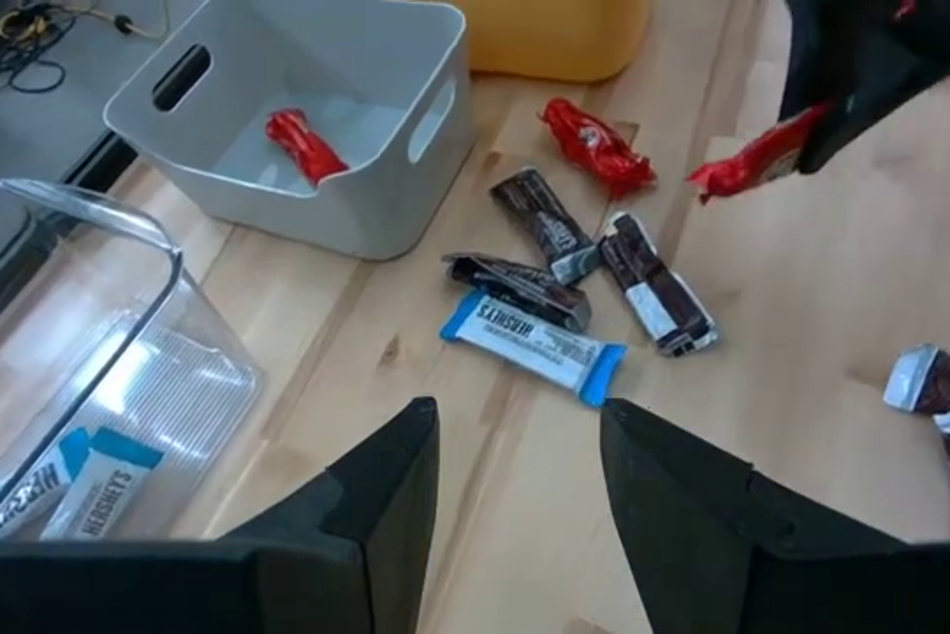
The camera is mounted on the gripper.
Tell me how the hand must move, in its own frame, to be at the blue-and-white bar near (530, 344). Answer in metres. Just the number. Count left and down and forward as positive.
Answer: -0.020, 0.053, 0.170
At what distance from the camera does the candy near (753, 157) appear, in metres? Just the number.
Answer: 0.246
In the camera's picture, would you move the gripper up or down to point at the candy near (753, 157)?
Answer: up
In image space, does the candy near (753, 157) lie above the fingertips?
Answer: yes
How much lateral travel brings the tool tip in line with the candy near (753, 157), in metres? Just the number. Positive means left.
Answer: -0.113
